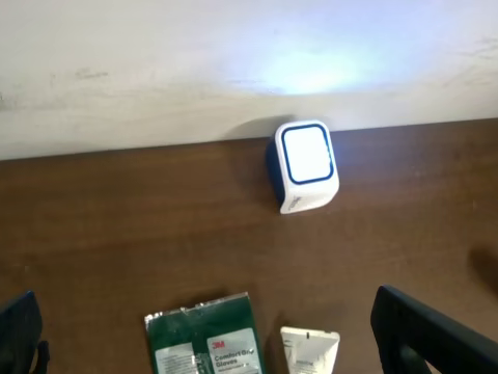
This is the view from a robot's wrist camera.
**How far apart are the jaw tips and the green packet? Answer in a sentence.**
The fingertips are 37.6 centimetres from the green packet.

